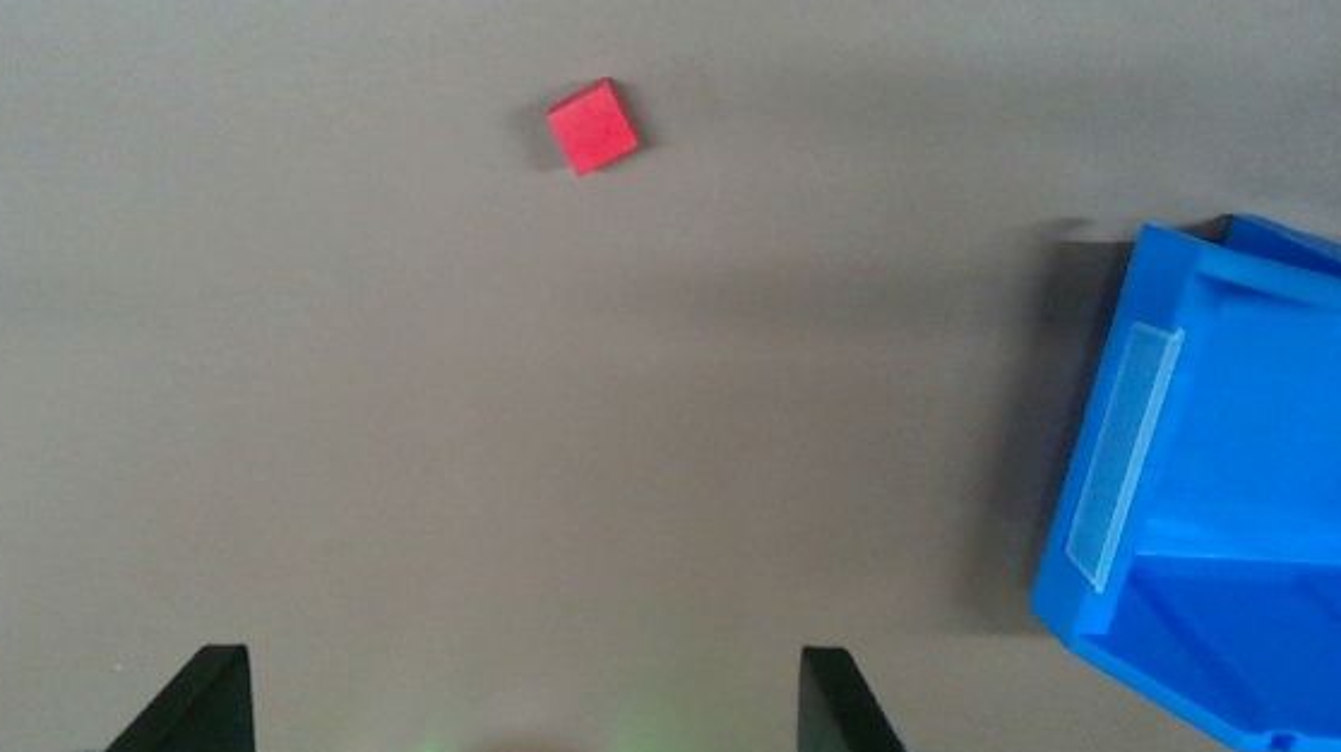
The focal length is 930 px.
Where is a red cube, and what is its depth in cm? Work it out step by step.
Location: (592, 128)
Edges: (577, 94), (611, 163)
Apparent size = √((611 − 577)² + (163 − 94)²) = 77 px
Real size ≈ 3.7 cm
Depth = focal length × real size / apparent size = 930 × 3.7 / 77 = 44.7 cm
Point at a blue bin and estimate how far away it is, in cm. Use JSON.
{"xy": [1195, 556], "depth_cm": 58.4}
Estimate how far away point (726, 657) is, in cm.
62.5
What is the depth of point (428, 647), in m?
0.627
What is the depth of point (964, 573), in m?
0.596
